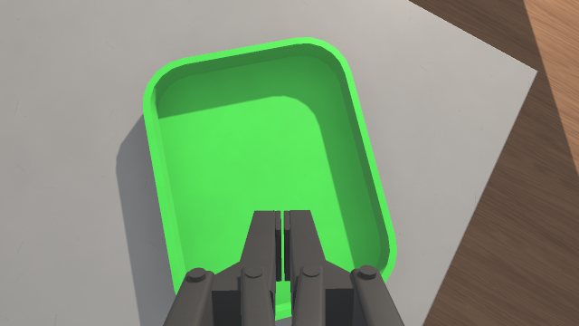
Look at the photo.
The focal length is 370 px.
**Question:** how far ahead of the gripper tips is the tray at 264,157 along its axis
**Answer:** 23.9 cm

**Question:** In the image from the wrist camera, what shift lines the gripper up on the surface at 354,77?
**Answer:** right 8.0 cm; up 3.6 cm

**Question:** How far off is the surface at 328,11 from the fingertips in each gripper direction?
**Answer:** right 5.4 cm; up 10.6 cm; forward 32.2 cm

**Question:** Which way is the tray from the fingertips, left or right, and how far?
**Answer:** left 1.8 cm

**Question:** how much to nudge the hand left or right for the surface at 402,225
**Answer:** right 12.4 cm

